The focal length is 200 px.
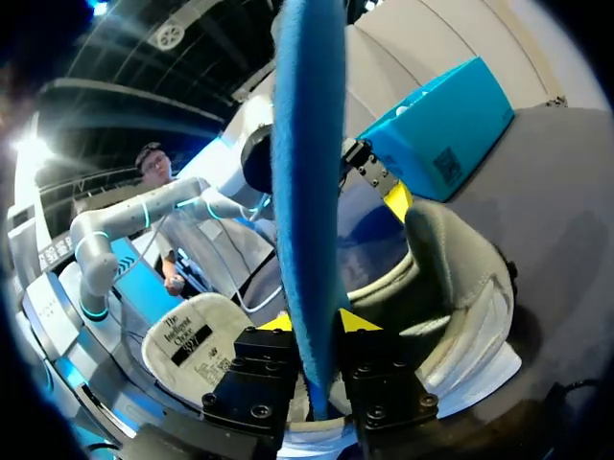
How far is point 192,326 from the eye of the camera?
0.10 meters

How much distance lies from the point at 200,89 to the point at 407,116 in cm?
498.5

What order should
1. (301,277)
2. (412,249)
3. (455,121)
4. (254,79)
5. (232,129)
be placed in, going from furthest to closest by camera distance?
(254,79)
(232,129)
(455,121)
(412,249)
(301,277)

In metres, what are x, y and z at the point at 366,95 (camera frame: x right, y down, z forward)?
(0.386, -1.201, 1.397)

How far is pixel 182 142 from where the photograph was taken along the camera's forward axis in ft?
12.58

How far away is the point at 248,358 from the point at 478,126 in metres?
0.39

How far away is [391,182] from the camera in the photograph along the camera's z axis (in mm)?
144

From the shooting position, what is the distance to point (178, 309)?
9.9 cm

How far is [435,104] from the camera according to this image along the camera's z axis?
0.21 m

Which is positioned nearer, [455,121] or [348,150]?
[348,150]

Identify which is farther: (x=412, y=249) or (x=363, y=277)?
(x=363, y=277)

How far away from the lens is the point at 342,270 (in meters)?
0.35

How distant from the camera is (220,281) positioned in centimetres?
93.1

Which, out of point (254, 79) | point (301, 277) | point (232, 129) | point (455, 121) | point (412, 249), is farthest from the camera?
point (254, 79)

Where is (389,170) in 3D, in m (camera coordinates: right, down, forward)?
(0.135, -0.128, 0.364)

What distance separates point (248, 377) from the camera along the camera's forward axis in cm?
5.7

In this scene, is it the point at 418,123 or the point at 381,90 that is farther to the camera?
the point at 381,90

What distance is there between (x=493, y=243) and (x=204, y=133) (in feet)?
18.43

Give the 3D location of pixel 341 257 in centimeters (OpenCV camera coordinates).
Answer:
(4.0, 4.3, 39.7)

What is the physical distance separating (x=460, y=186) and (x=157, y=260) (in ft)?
10.89

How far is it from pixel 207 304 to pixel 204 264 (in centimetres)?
94.7

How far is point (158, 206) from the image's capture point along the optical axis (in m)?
0.46

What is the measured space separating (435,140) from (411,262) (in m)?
0.22
